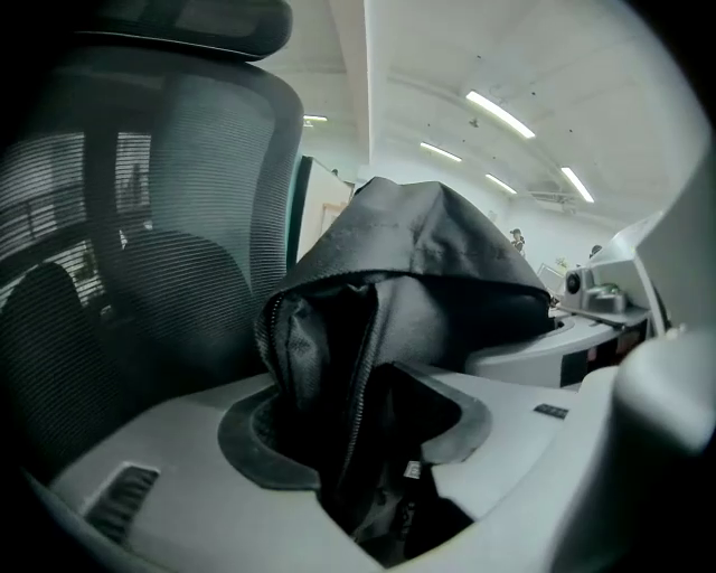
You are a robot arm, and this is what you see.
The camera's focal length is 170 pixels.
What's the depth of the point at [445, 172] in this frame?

~4.369 meters

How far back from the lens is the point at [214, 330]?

~0.173 meters

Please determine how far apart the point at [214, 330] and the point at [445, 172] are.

~6.205 meters

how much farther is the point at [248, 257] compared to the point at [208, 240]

~0.054 meters

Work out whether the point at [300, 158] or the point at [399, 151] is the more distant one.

the point at [399, 151]

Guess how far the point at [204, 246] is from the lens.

~0.152 meters

